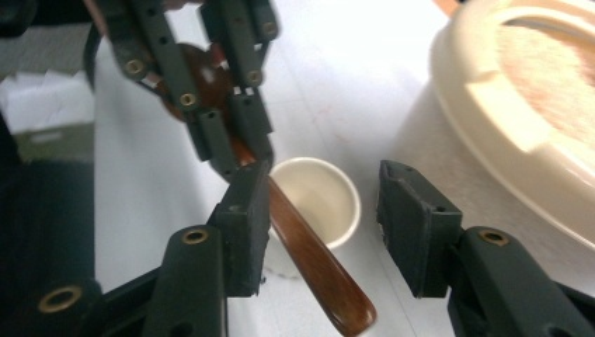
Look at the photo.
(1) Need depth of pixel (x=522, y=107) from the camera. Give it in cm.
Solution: Around 13.6 cm.
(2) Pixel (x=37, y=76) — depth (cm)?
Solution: 98.5 cm from the camera.
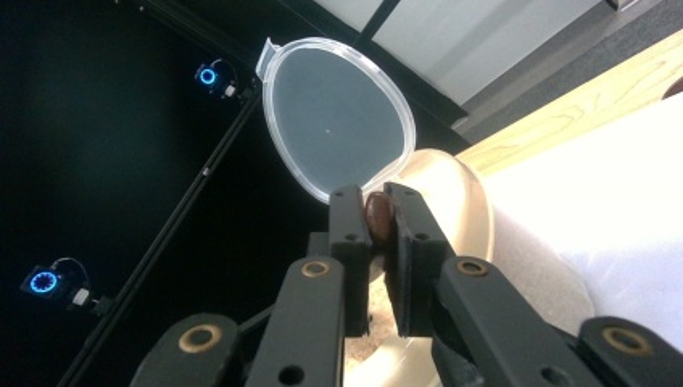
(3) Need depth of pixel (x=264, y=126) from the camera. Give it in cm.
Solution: Around 146.3 cm.
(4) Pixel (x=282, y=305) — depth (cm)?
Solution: 6.1 cm from the camera.
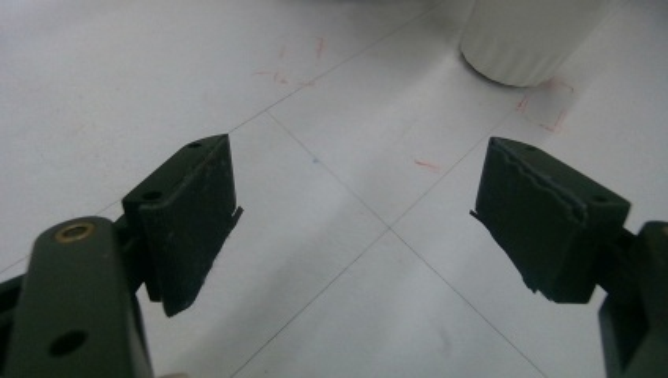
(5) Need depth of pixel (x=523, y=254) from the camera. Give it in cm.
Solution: Around 8.4 cm.
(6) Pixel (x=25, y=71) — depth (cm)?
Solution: 18.7 cm from the camera.
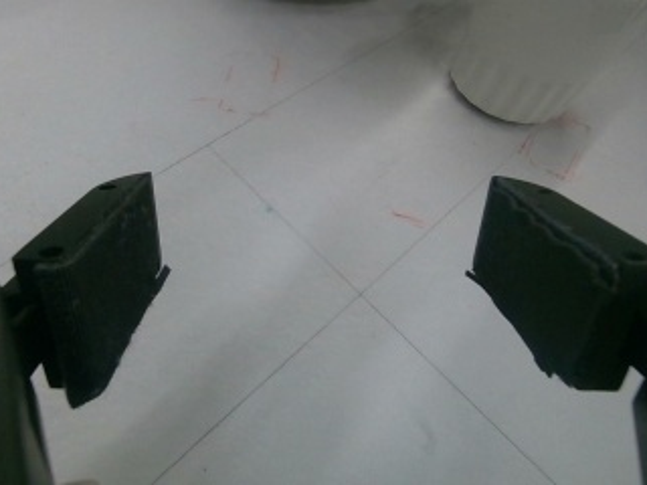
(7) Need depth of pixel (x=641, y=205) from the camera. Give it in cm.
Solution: Around 21.2 cm.
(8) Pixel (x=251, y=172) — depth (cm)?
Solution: 18.6 cm from the camera.
